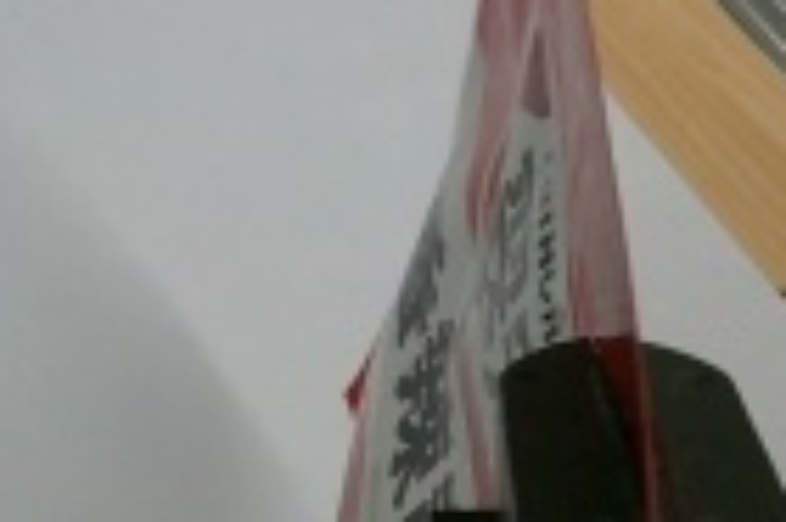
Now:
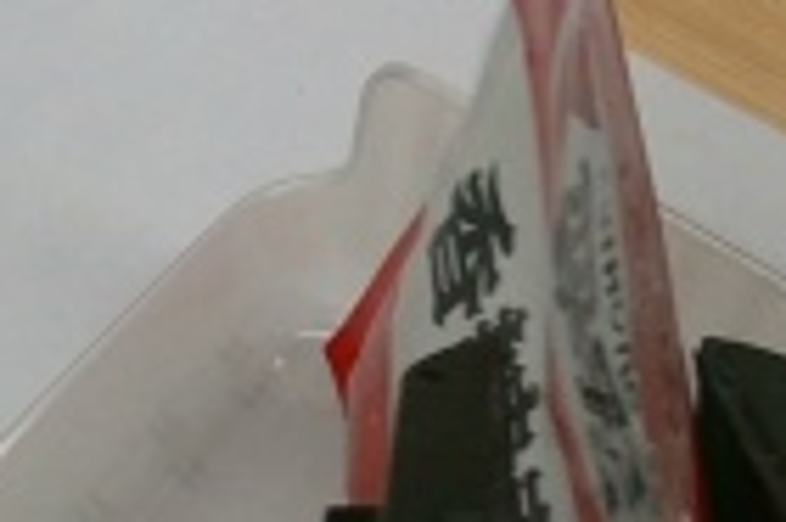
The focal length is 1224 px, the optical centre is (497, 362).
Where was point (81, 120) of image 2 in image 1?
hidden
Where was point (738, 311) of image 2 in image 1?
out of view
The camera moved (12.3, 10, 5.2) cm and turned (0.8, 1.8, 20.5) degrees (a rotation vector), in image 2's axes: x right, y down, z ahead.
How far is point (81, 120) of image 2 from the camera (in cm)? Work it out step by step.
Same point in image 1: hidden, so can't triangulate
Depth ≈ 33.8 cm
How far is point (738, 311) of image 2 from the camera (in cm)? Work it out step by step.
Same point in image 1: out of view, so can't triangulate
Depth ≈ 23.7 cm
